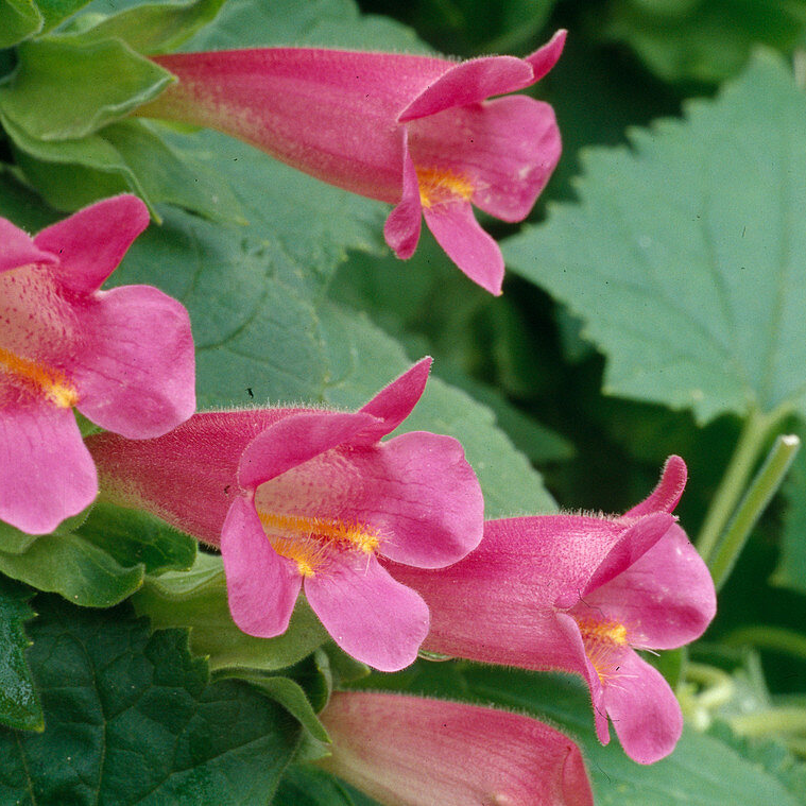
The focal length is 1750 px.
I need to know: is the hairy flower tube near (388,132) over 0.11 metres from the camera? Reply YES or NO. YES
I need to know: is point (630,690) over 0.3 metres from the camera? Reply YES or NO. NO
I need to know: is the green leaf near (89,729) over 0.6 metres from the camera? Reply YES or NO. NO
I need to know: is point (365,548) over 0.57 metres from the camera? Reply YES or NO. NO
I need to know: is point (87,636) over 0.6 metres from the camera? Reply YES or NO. NO
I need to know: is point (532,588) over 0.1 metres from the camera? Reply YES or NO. YES
